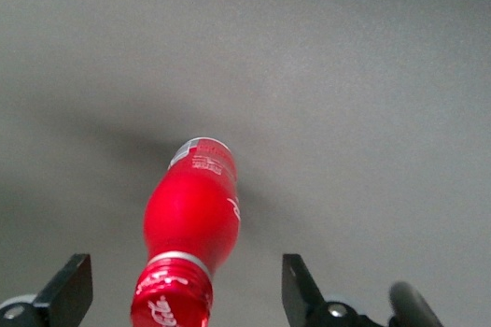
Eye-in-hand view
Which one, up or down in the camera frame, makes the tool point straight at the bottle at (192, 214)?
up

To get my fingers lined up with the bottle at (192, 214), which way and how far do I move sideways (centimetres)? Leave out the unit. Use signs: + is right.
0.5

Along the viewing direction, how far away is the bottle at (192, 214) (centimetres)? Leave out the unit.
15.5

